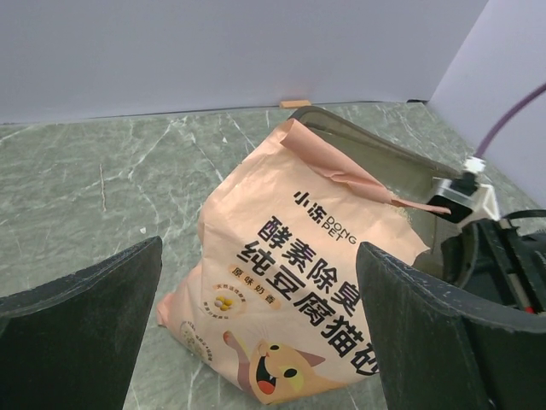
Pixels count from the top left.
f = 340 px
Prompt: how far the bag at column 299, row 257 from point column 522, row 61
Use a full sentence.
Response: The distance from the bag at column 299, row 257 to point column 522, row 61 is 78.5 cm.

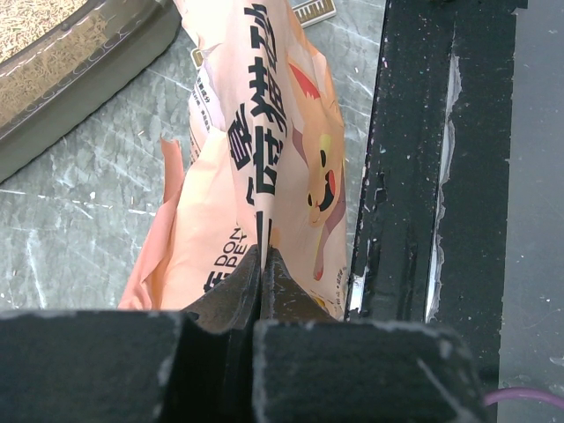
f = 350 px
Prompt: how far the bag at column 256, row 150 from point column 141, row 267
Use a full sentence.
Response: The distance from the bag at column 256, row 150 to point column 141, row 267 is 8.8 cm.

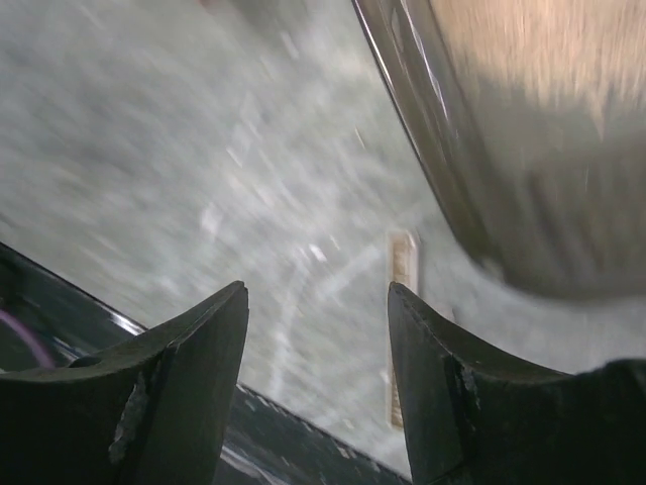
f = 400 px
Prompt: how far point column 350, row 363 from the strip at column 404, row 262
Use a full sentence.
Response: The distance from point column 350, row 363 to the strip at column 404, row 262 is 9.0 cm.

